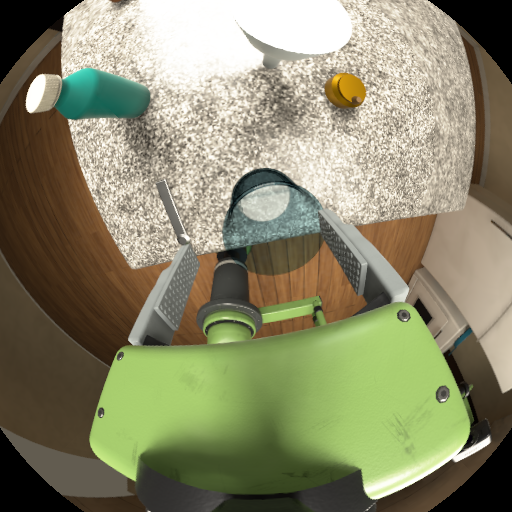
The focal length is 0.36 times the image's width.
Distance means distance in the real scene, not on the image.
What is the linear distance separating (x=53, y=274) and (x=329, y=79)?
316.3 cm

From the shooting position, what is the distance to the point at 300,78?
170 mm

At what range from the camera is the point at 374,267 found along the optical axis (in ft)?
0.229

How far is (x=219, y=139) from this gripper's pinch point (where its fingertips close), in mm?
175

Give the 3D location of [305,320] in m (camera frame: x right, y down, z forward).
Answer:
(0.610, 0.794, 2.141)

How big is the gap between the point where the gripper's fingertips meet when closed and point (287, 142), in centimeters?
17.8

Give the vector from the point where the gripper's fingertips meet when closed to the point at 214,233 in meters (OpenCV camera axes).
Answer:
(-0.070, -0.025, 0.167)

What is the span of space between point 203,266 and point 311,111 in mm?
1448

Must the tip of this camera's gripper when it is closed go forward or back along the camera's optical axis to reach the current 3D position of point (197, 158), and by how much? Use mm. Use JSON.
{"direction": "forward", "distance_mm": 89}

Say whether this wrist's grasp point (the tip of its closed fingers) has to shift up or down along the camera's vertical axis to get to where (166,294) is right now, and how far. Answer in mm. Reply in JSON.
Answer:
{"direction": "down", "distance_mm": 36}

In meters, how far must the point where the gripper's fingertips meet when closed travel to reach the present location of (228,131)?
0.178

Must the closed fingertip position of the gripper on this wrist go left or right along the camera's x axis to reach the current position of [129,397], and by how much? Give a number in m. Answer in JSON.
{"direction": "left", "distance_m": 0.037}

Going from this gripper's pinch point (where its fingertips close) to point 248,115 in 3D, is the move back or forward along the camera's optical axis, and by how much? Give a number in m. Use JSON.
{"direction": "forward", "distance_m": 0.058}

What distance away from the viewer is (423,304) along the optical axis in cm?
161.1

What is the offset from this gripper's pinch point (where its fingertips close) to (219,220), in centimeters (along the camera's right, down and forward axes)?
(-5.9, -4.5, 15.3)

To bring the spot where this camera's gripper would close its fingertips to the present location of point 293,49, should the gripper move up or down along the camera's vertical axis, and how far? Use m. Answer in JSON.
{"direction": "up", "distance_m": 0.133}

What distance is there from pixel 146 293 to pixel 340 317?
2.365m

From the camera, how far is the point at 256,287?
67.46 inches

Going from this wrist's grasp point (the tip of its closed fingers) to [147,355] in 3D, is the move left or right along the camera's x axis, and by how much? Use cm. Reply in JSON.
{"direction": "left", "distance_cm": 3.5}

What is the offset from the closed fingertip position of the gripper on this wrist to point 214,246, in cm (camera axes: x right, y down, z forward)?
(-7.3, -0.3, 18.2)
